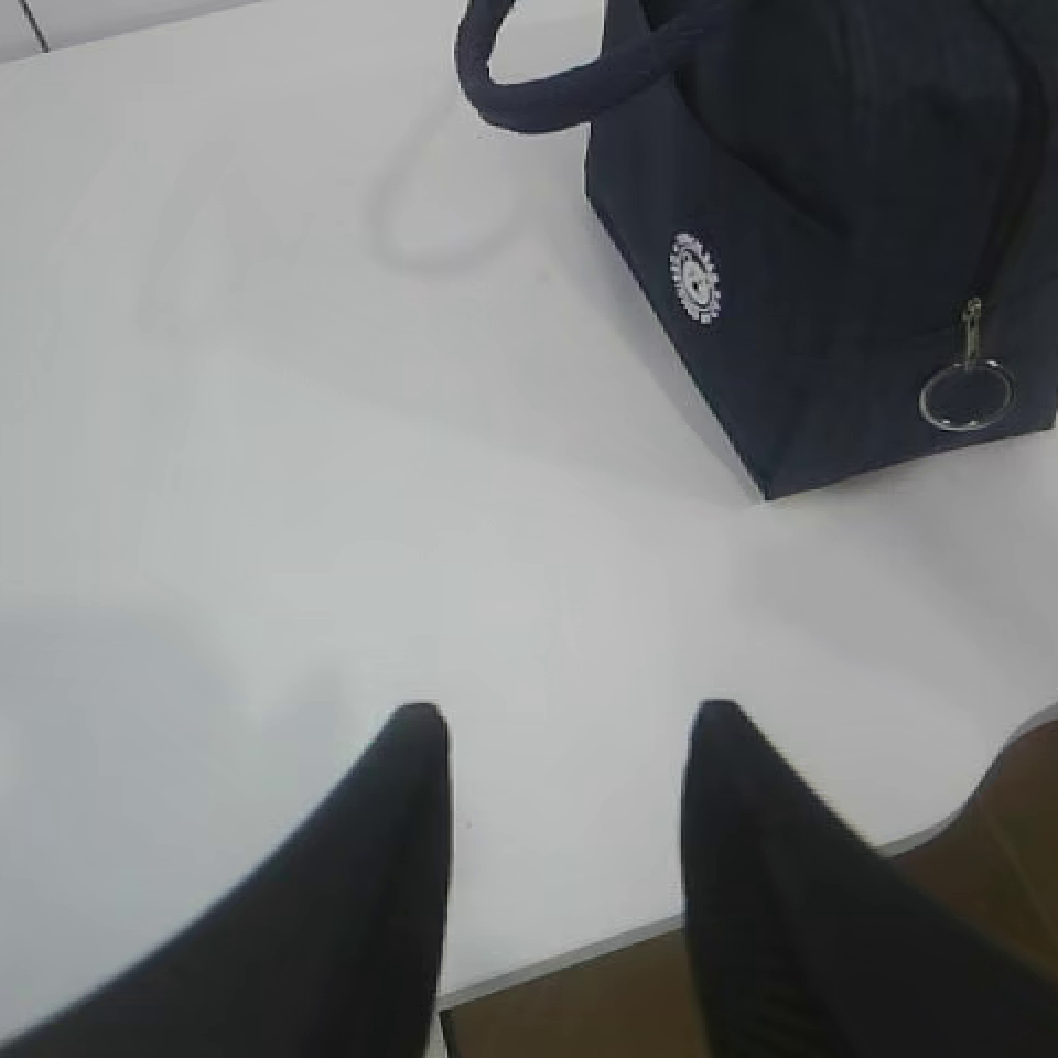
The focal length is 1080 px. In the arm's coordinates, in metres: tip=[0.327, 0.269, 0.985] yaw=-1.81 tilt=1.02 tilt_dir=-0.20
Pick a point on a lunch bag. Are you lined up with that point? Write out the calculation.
Lunch bag: at (876, 219)
Where the gripper would land if lowered vertically: below the image
Gap right in the image ≈ 0.088 m
Gap up in the image ≈ 0.211 m
Image right, in the arm's axes = (cos(yaw), sin(yaw)) = (cos(-1.81), sin(-1.81)) = (-0.237, -0.972)
Image up, in the arm's axes = (-sin(yaw), cos(yaw)) = (0.972, -0.237)
Move = gap right × image right + gap up × image up = 0.088 × (-0.237, -0.972) + 0.211 × (0.972, -0.237) = (0.184, -0.136) m
New position = tip + move = (0.327, 0.269) + (0.184, -0.136) = (0.511, 0.133) m
Distance to move = √(0.184² + (-0.136)²) = 0.229 m
Lined up (within 0.02 m)? 0.229 ≥ 0.02, so no
